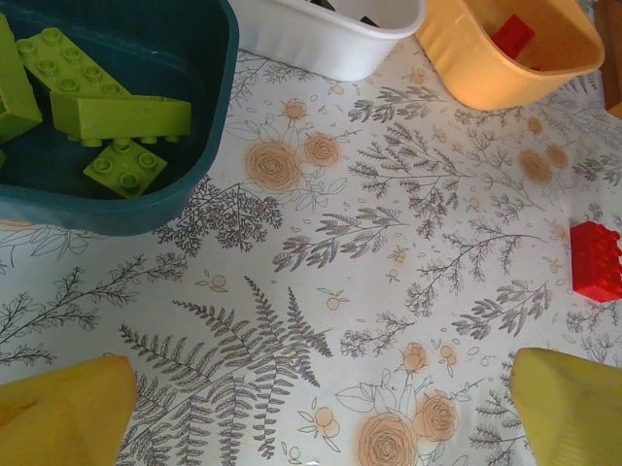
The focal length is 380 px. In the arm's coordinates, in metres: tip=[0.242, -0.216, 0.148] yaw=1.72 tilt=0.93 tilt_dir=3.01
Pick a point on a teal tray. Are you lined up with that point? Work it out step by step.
Teal tray: pixel (185, 184)
Going straight down, the gripper lands at: (238, 391)
Gap right in the picture ≈ -0.041 m
Gap up in the picture ≈ 0.084 m
Picture right, in the arm's axes = (cos(yaw), sin(yaw)) = (cos(1.72), sin(1.72)) = (-0.149, 0.989)
Picture up, in the arm's axes = (-sin(yaw), cos(yaw)) = (-0.989, -0.149)
Move = gap right × picture right + gap up × picture up = -0.041 × (-0.149, 0.989) + 0.084 × (-0.989, -0.149) = (-0.077, -0.053) m
Target = tip + move = (0.242, -0.216) + (-0.077, -0.053) = (0.165, -0.269) m
Distance to move = √((-0.077)² + (-0.053)²) = 0.093 m
Lined up (within 0.02 m)? 0.093 ≥ 0.02, so no
